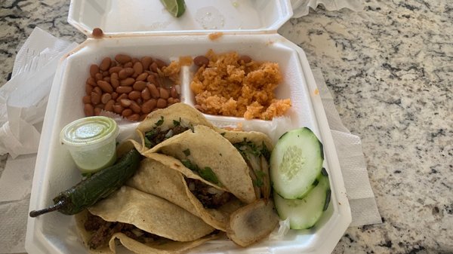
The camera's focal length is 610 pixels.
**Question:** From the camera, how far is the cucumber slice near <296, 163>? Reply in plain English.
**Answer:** Approximately 0.474 meters.

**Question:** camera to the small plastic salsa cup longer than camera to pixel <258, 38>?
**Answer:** Nope

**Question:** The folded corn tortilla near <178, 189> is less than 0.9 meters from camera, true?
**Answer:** Yep

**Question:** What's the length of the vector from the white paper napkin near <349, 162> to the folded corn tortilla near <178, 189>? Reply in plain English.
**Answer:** Just about 0.163 meters.

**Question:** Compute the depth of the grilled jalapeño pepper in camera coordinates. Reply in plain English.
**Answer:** It's roughly 0.476 meters from the lens.

